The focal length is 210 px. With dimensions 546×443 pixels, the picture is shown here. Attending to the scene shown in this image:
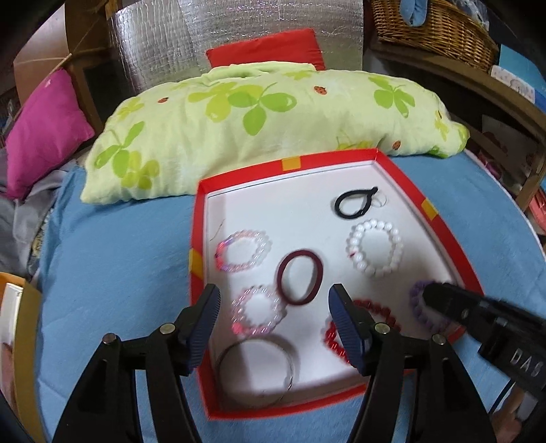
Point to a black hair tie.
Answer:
(355, 201)

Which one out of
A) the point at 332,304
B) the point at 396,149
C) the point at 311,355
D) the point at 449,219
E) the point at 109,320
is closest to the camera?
the point at 332,304

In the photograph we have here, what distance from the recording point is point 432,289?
110 millimetres

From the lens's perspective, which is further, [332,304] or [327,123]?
[327,123]

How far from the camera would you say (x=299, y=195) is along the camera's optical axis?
25.6 cm

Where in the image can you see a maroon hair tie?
[300,276]

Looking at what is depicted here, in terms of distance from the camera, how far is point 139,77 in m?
0.534

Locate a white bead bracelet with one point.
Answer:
[373, 247]

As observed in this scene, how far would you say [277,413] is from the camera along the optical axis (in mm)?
100

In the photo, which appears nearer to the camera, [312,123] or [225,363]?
[225,363]

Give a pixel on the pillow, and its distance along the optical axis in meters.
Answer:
[273, 116], 0.241 meters

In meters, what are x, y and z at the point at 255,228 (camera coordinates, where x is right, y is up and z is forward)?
(-0.019, 0.006, 0.231)

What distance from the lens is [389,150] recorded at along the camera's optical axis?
279 mm

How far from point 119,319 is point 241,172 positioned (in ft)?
0.791

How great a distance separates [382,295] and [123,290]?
11.16 inches

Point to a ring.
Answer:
[255, 368]

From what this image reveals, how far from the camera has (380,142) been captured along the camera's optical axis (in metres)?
0.268

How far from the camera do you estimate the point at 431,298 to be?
4.29 inches

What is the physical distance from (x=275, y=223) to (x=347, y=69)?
83.2 cm

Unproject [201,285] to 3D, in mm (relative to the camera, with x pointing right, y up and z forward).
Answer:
(-66, -49, 185)

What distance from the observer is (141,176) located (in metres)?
0.241

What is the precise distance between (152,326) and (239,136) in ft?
0.816

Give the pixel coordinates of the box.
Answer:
[454,245]
